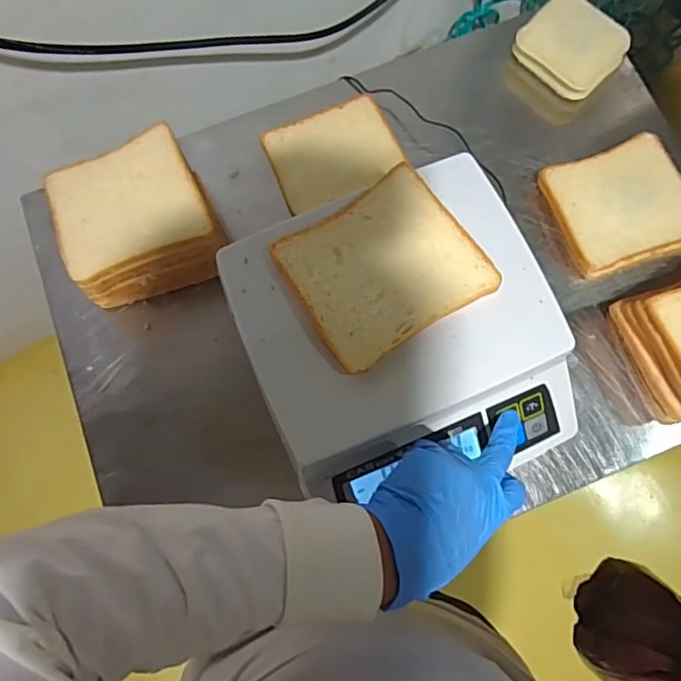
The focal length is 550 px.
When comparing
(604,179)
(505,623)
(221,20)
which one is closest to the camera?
(604,179)

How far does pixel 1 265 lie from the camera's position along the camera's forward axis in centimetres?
129.1

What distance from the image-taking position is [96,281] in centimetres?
50.8

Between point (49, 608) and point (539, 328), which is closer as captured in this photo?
point (49, 608)

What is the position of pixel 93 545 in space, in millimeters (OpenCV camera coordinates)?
(-125, 104, 278)

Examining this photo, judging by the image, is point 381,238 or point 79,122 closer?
point 381,238

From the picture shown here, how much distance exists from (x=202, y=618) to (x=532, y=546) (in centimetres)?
123.0

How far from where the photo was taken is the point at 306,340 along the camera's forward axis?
0.421 metres

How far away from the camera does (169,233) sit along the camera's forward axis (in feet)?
1.689

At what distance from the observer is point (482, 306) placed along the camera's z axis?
426mm

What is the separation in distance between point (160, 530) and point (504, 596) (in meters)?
1.235

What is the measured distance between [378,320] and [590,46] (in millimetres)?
416

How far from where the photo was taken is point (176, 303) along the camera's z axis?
0.570 meters

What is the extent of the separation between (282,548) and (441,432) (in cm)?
18.5

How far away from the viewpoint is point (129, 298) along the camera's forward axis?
0.553 m

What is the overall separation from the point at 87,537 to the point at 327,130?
1.538ft

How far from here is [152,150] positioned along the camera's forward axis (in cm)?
52.1

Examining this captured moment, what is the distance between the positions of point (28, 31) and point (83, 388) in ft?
1.547

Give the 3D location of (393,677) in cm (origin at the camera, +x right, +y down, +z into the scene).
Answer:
(3.5, 22.3, 36.3)

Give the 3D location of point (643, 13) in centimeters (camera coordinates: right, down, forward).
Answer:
(69.9, -75.5, 126.4)

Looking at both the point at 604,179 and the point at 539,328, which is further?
the point at 604,179

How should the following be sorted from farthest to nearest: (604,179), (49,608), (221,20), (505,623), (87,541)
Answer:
1. (505,623)
2. (221,20)
3. (604,179)
4. (87,541)
5. (49,608)

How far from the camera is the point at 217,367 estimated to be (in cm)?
55.7
